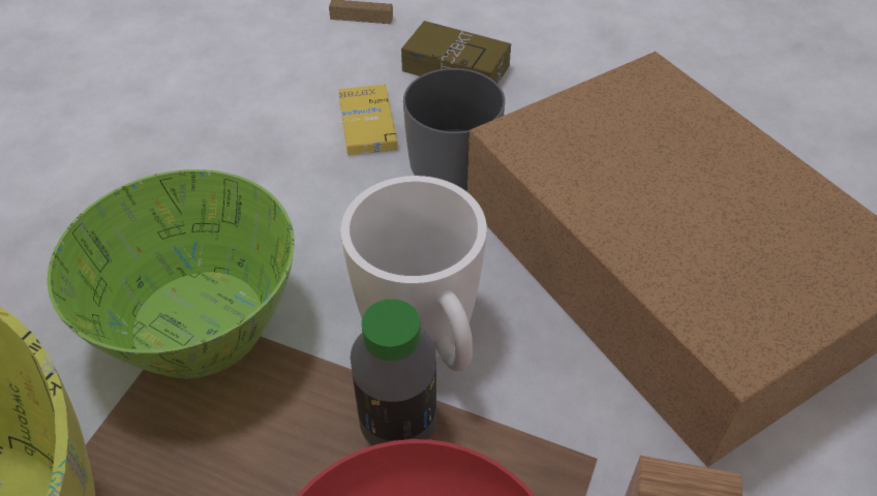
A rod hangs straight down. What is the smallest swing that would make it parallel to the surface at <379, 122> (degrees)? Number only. 90
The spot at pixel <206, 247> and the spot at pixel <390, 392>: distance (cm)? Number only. 20.0
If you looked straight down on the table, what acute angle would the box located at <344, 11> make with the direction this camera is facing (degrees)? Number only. 82
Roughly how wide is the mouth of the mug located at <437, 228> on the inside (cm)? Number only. 7.4
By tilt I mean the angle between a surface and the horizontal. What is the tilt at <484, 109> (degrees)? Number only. 87
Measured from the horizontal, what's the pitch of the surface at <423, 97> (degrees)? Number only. 88
